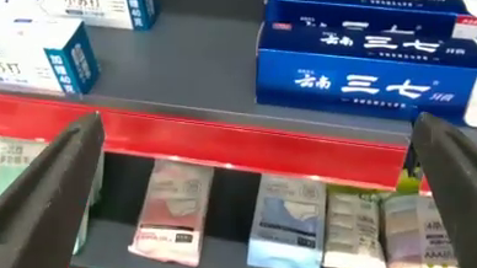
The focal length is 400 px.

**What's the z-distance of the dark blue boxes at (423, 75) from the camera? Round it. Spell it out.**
thirty centimetres

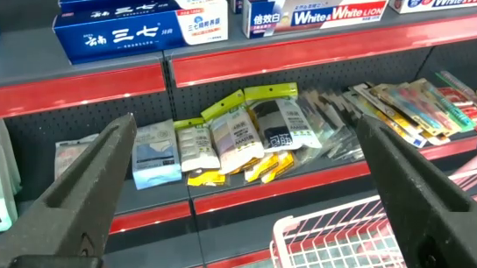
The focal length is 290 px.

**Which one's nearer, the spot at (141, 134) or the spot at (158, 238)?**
the spot at (141, 134)

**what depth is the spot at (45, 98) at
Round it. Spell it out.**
thirty-eight centimetres

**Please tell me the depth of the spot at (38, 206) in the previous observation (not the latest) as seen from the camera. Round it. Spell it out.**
nine centimetres

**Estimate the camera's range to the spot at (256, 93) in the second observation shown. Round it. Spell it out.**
eighty-three centimetres

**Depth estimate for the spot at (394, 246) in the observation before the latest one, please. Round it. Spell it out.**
sixty-five centimetres

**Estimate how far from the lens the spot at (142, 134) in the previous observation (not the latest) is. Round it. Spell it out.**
thirty-four centimetres

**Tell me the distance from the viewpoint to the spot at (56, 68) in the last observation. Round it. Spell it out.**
thirty-eight centimetres

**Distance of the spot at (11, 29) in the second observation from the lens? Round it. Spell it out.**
forty-five centimetres

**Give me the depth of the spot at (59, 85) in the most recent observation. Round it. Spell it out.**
thirty-eight centimetres

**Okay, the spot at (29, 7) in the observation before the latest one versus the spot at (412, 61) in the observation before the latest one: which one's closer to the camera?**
the spot at (412, 61) in the observation before the latest one

